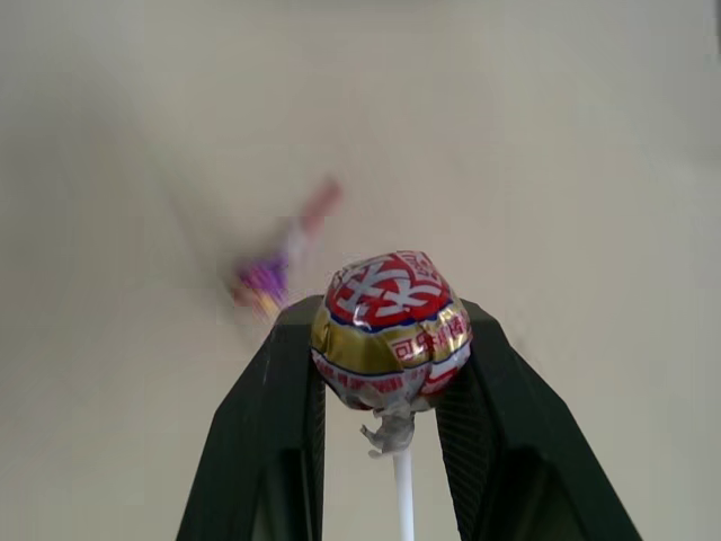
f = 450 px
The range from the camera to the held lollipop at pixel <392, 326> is 65 mm.
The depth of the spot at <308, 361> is 70 mm.
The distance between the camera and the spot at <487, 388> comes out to 64 mm.
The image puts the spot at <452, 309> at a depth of 70 mm.
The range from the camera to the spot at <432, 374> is 67 mm.
